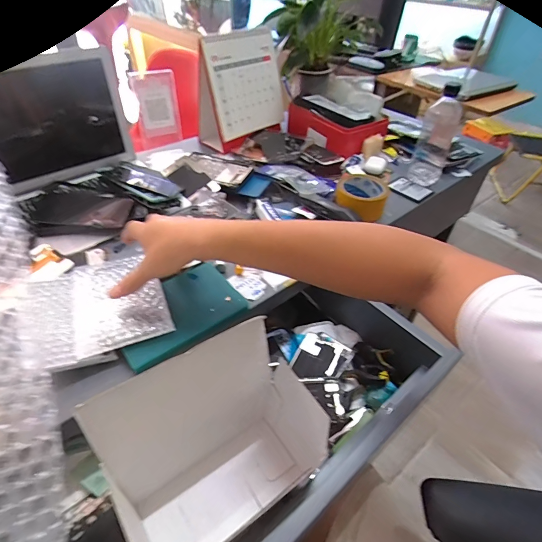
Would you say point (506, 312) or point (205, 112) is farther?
point (205, 112)

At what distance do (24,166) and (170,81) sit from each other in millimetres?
359

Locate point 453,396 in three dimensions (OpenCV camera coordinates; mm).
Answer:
(572, 394, 1087)

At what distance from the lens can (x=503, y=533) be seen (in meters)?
0.43

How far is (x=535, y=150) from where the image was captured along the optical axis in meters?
2.10

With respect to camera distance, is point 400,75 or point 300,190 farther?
point 400,75

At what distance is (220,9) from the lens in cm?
204.1

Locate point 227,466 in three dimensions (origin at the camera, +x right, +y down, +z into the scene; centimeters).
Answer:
(-5.8, 26.2, 46.5)

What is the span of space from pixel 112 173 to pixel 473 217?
1.96 meters

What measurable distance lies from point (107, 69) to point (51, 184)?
234 millimetres

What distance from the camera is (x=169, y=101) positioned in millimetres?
704

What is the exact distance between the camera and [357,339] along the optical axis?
630 millimetres

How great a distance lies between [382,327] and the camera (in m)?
0.58

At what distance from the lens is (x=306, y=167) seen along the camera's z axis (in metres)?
0.79

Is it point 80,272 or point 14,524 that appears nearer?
point 14,524

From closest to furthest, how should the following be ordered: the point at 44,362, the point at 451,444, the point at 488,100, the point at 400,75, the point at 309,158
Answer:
the point at 44,362
the point at 309,158
the point at 451,444
the point at 488,100
the point at 400,75

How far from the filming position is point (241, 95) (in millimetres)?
807

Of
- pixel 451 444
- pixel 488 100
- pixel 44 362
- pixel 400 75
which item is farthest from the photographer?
pixel 400 75

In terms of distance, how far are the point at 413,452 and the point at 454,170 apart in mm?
809

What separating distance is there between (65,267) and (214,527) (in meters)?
0.40

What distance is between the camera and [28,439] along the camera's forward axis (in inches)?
7.74

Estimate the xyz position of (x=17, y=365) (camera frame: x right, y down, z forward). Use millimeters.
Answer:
(-149, 56, 205)

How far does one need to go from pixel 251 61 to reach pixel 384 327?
66.5 centimetres
